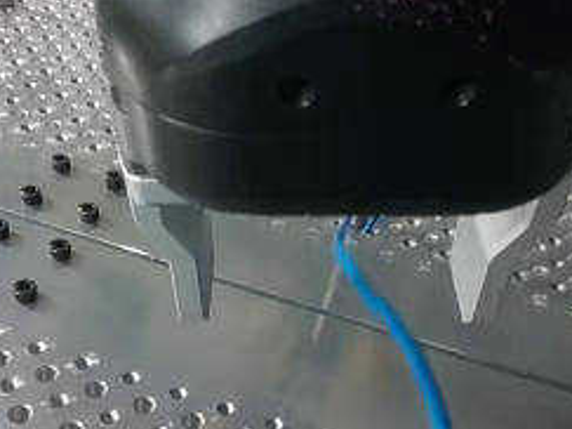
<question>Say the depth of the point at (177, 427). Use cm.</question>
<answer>26.6 centimetres</answer>
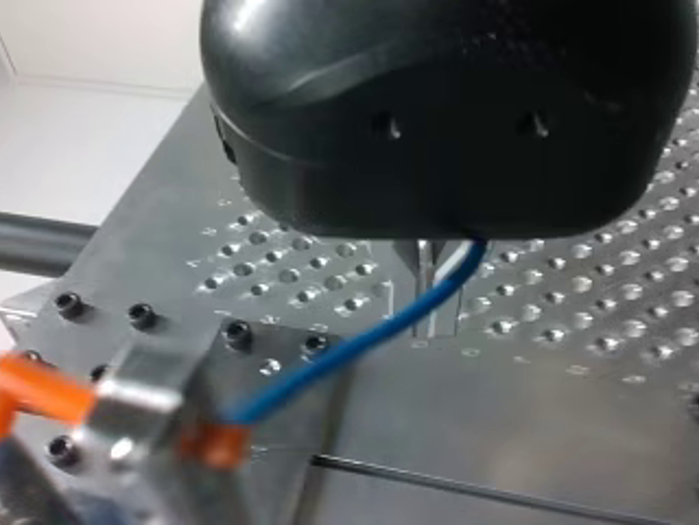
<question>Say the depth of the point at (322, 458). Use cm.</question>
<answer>22.3 centimetres</answer>
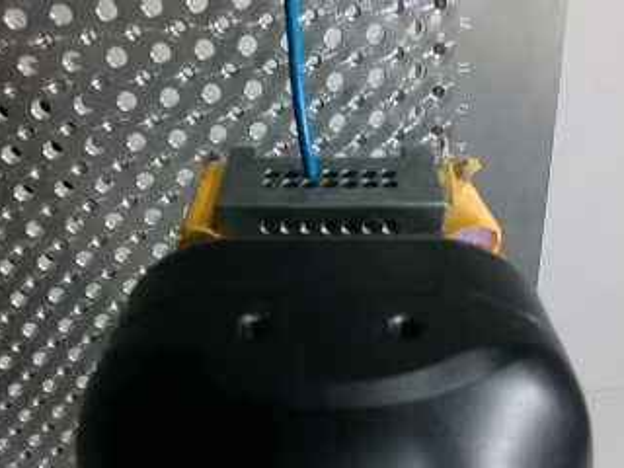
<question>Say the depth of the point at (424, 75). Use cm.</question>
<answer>28.7 centimetres</answer>
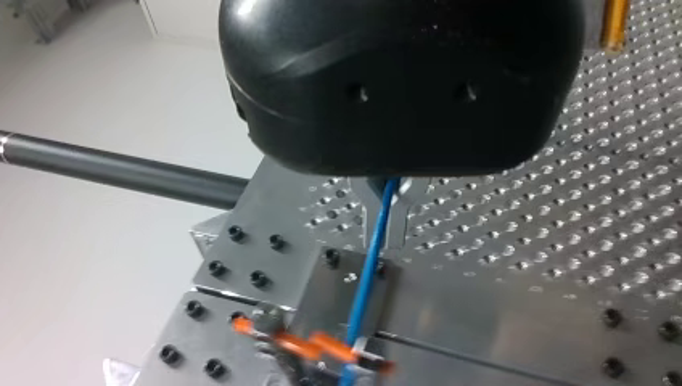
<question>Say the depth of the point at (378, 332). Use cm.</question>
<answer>28.9 centimetres</answer>
